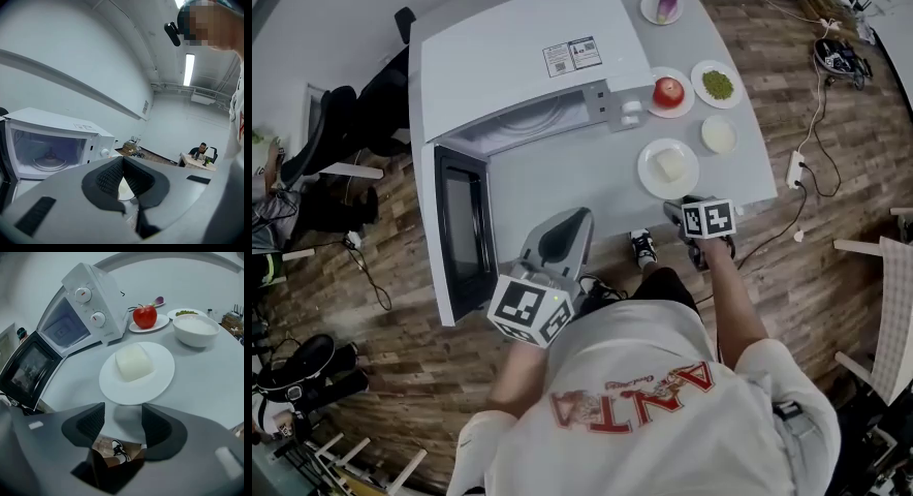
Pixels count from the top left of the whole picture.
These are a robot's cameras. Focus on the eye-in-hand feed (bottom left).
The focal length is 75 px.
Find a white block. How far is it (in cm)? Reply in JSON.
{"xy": [134, 363], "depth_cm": 12.4}
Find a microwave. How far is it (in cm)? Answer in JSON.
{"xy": [91, 300], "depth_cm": 14.6}
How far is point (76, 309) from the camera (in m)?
0.19
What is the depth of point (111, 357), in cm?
20.5
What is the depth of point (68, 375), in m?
0.26
